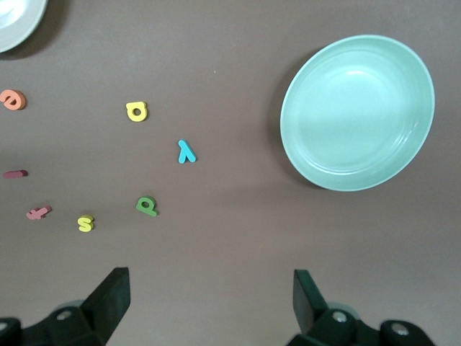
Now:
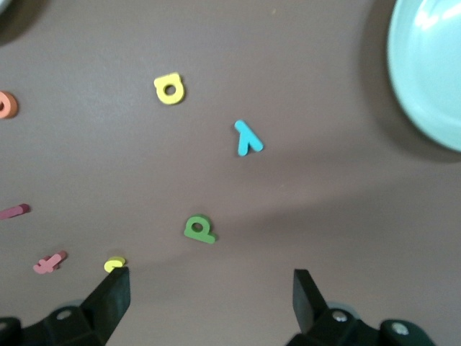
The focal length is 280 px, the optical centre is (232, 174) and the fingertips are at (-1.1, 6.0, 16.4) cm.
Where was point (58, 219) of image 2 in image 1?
[47, 184]
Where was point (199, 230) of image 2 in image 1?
[146, 206]
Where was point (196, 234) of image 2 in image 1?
[144, 209]
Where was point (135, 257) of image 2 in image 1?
[100, 217]
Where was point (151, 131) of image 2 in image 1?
[121, 136]
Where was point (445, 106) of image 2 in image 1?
[314, 153]
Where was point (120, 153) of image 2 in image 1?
[97, 147]
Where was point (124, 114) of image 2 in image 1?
[102, 121]
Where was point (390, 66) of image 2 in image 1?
[280, 123]
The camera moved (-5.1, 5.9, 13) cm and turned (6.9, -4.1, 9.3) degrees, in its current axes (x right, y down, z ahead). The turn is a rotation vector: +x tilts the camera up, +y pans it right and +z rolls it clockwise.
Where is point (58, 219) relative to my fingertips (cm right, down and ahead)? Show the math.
Same point in image 1: (47, 184)
Lens distortion: small
Without the rotation = (47, 184) rotated by (-6.9, 4.1, -9.3) degrees = (78, 244)
Shift in y = 244 - 219 = 25 px
Pixels from centre = 244 - 174 = 70 px
Depth = (focal length * move down - pixels from centre * move ahead) / shift = (280 * 5.9 - 70 * 13) / 25 = (1652 - 910) / 25 = 742 / 25 = 29.7 cm
Right of the camera ≈ -18.7 cm
Down from the camera ≈ 4.9 cm
Offset = (right, down, depth) - fingertips = (-18.7, 4.9, 29.7) - (-1.1, 6.0, 16.4) = (-17.6, -1.1, 13.3) cm
Between the fingers? no
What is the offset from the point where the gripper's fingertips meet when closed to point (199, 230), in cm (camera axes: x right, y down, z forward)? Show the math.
Same point in image 1: (146, 206)
Lens distortion: small
Without the rotation = (146, 206) rotated by (-6.9, 4.1, -9.3) degrees = (175, 252)
Shift in x = 175 - 199 = -24 px
Pixels from centre = 175 - 232 = -57 px
Depth = (focal length * move right - pixels from centre * move ahead) / shift = (280 * (-5.1) - (-57) * 13) / (-24) = (-1428 - (-741)) / (-24) = -687 / (-24) = 28.6 cm
Right of the camera = (x - centre x) * depth / focal length = (199 - 232) * 28.6 / 280 = -3.4 cm
Down from the camera = (y - centre y) * depth / focal length = (230 - 174) * 28.6 / 280 = 5.7 cm
Offset = (right, down, depth) - fingertips = (-3.4, 5.7, 28.6) - (-1.1, 6.0, 16.4) = (-2.3, -0.3, 12.2) cm
Between the fingers? no
